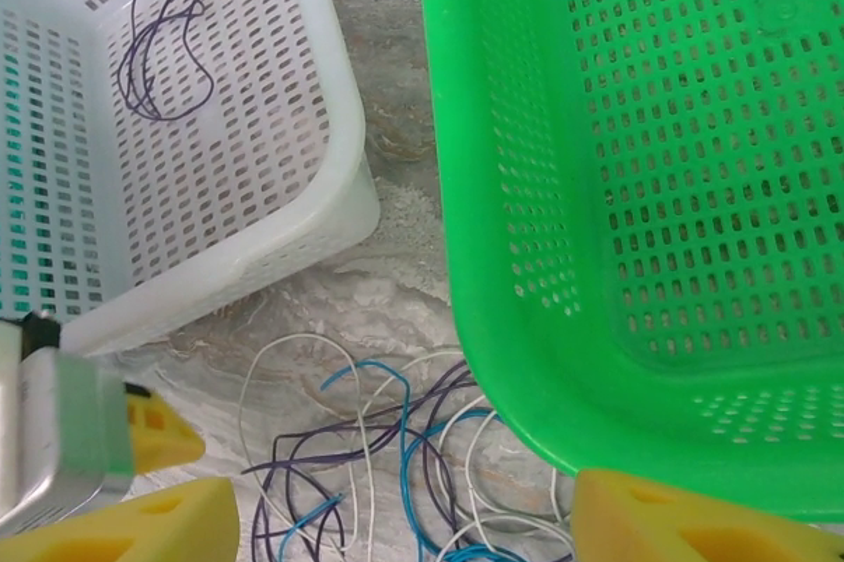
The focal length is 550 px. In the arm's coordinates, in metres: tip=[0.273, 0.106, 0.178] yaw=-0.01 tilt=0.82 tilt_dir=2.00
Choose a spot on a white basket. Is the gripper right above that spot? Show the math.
White basket: pixel (98, 215)
Where the gripper would land: (557, 467)
Offset right in the image ~ -0.290 m
Offset up in the image ~ 0.166 m
Image right, in the arm's axes = (cos(yaw), sin(yaw)) = (cos(-0.01), sin(-0.01)) = (1.000, -0.010)
Image up, in the arm's axes = (-sin(yaw), cos(yaw)) = (0.010, 1.000)
Move = offset right * image right + offset up * image up = -0.290 * (1.000, -0.010) + 0.166 * (0.010, 1.000) = (-0.288, 0.169) m
Goal = tip + move = (0.273, 0.106) + (-0.288, 0.169) = (-0.015, 0.275) m
Distance to move = sqrt((-0.288)**2 + 0.169**2) = 0.334 m
Lined up (within 0.02 m)? 0.334 >= 0.02, so no
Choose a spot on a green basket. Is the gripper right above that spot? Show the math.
Green basket: pixel (640, 109)
Where the gripper would land: (557, 467)
Offset right in the image ~ 0.052 m
Offset up in the image ~ 0.157 m
Image right, in the arm's axes = (cos(yaw), sin(yaw)) = (cos(-0.01), sin(-0.01)) = (1.000, -0.010)
Image up, in the arm's axes = (-sin(yaw), cos(yaw)) = (0.010, 1.000)
Move = offset right * image right + offset up * image up = 0.052 * (1.000, -0.010) + 0.157 * (0.010, 1.000) = (0.054, 0.156) m
Goal = tip + move = (0.273, 0.106) + (0.054, 0.156) = (0.327, 0.262) m
Distance to move = sqrt(0.054**2 + 0.156**2) = 0.165 m
Lined up (within 0.02 m)? 0.165 >= 0.02, so no
